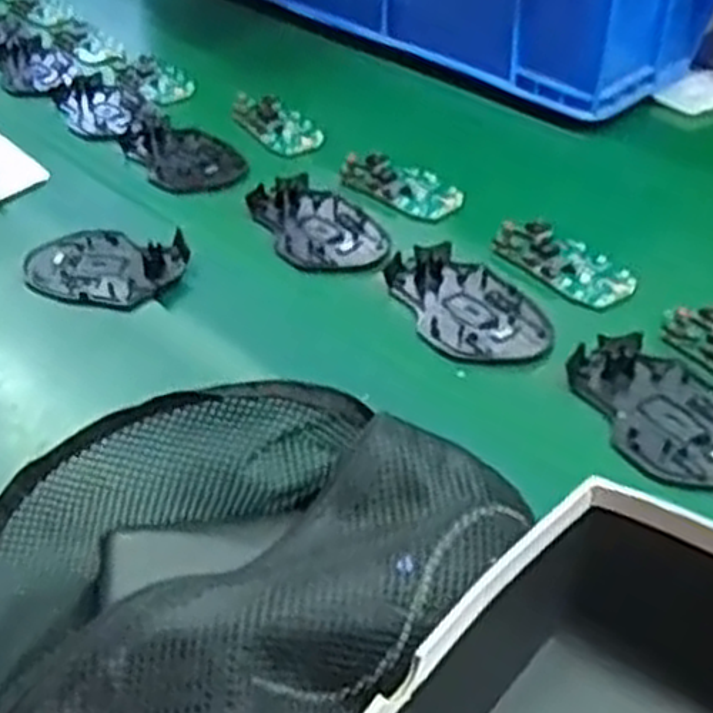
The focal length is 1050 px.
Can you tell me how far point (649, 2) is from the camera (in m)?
0.80

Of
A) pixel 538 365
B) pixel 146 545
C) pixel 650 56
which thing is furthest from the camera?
pixel 650 56

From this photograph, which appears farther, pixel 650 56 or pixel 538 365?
pixel 650 56

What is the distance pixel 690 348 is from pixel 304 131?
1.173ft

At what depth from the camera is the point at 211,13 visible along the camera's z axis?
109.9 centimetres

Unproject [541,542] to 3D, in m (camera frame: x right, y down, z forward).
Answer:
(0.069, 0.072, 0.429)

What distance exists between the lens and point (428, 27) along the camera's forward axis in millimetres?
909

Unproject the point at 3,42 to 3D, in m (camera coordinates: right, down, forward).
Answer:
(-0.353, -0.316, 1.007)

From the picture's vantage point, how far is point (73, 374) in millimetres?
639

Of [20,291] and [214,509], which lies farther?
[20,291]

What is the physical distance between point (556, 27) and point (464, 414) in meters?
0.36

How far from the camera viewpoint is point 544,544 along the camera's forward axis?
0.43m

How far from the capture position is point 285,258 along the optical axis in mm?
712

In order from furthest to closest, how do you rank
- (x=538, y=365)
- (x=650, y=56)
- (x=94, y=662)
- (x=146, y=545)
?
(x=650, y=56) → (x=538, y=365) → (x=146, y=545) → (x=94, y=662)

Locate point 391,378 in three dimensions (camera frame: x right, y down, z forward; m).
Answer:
(0.018, 0.013, 0.630)

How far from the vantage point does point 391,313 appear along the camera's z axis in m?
0.67

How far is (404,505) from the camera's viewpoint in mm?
484

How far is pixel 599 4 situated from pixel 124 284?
392 mm

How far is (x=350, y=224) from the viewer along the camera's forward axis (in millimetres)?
746

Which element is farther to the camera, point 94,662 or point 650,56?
point 650,56

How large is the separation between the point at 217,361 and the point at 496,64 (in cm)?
38.0

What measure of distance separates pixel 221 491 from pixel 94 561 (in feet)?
0.23

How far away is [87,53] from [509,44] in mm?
395
